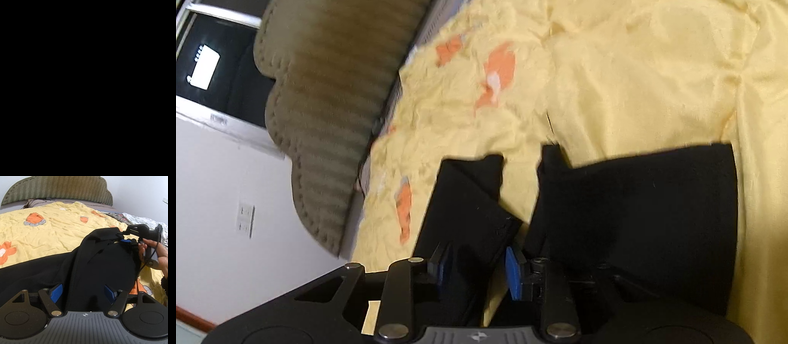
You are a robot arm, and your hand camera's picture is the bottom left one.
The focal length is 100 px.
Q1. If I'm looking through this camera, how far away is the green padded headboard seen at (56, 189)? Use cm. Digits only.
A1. 110.0

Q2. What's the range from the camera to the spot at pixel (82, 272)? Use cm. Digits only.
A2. 18.3

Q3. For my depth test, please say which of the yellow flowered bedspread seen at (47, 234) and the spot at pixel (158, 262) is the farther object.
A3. yellow flowered bedspread seen at (47, 234)

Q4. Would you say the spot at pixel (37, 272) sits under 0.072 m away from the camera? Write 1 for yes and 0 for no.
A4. 0

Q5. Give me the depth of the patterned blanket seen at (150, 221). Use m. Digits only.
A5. 0.840

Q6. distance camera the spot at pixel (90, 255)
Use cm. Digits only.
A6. 22.3

